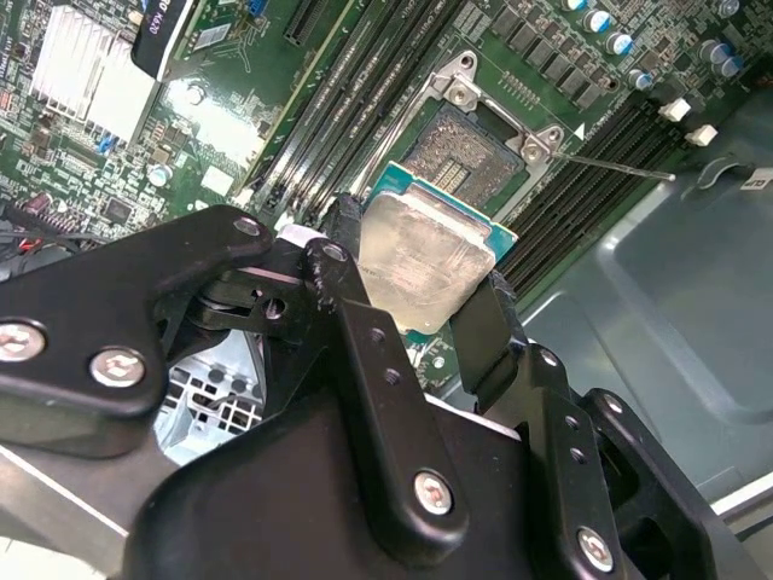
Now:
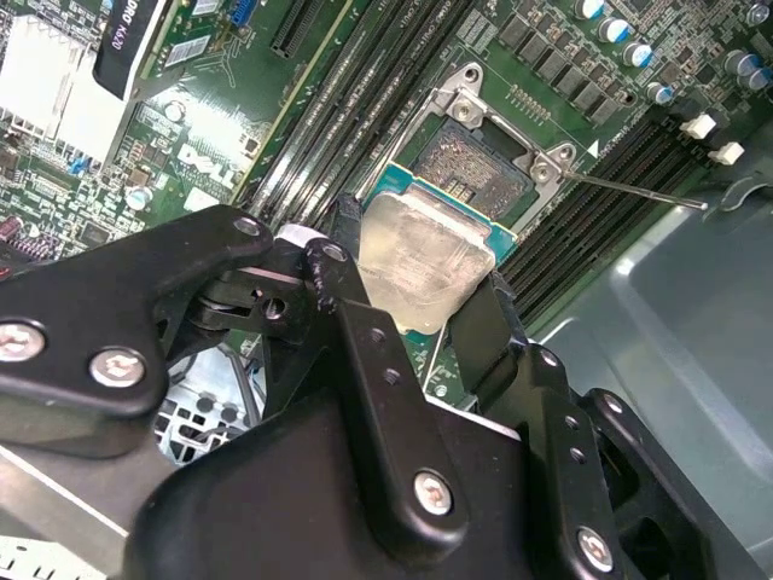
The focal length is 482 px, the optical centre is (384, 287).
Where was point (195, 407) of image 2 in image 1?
[207, 378]
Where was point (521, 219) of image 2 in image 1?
[513, 197]
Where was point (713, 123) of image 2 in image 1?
[688, 107]
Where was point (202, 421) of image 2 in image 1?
[213, 390]
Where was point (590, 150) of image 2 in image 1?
[576, 132]
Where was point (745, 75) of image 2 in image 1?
[718, 63]
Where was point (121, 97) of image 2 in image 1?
[155, 76]
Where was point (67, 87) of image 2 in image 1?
[97, 71]
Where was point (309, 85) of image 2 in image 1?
[319, 70]
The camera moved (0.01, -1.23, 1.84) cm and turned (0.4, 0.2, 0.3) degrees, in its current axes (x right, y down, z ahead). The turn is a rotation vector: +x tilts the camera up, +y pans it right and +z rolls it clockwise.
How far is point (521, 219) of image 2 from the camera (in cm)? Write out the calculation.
Match in image 1: (513, 197)
Lens distortion: small
Corrected for the turn = (513, 197) rotated by (-0.4, -0.2, -0.3) degrees = (511, 200)
Shift in y = 200 − 219 = -19 px
Pixels from centre = 200 − 287 = -87 px
Depth = (focal length × move down − pixels from centre × move ahead) ÷ shift = (482 × (-1.23) − (-87) × 1.84) ÷ (-19) = (-592.86 − (-160.08)) ÷ (-19) = -432.78 ÷ (-19) = 22.8 cm
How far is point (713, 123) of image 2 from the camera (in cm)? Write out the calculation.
Match in image 1: (688, 107)
Lens distortion: small
Corrected for the turn = (688, 107) rotated by (-0.4, -0.2, -0.3) degrees = (684, 110)
Shift in x = 684 − 713 = -29 px
Pixels from centre = 684 − 384 = 300 px
Depth = (focal length × move right − pixels from centre × move ahead) ÷ shift = (482 × 0.01 − 300 × 1.84) ÷ (-29) = (4.82 − 552) ÷ (-29) = -547.18 ÷ (-29) = 18.9 cm
